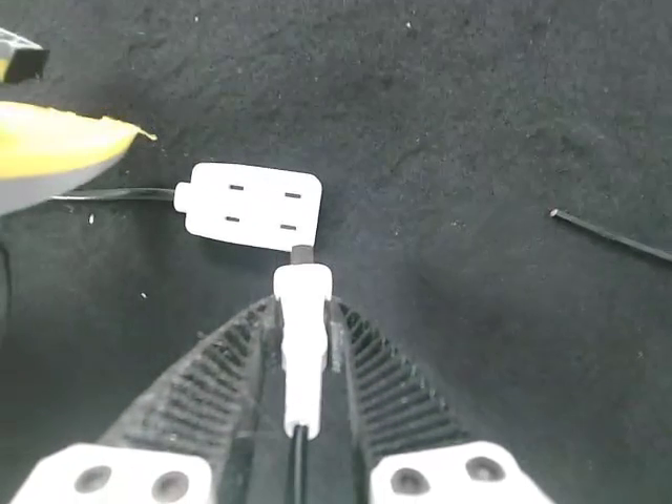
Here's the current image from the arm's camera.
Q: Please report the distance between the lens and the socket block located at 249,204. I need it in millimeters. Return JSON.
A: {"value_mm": 179}
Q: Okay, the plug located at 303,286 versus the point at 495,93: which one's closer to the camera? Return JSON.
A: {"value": "plug located at 303,286"}
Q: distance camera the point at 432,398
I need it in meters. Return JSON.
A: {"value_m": 0.090}
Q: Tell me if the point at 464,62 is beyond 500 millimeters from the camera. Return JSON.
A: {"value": false}
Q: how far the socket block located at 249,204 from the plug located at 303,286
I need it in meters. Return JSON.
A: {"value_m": 0.064}
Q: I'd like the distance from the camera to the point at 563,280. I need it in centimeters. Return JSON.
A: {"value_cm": 19.9}
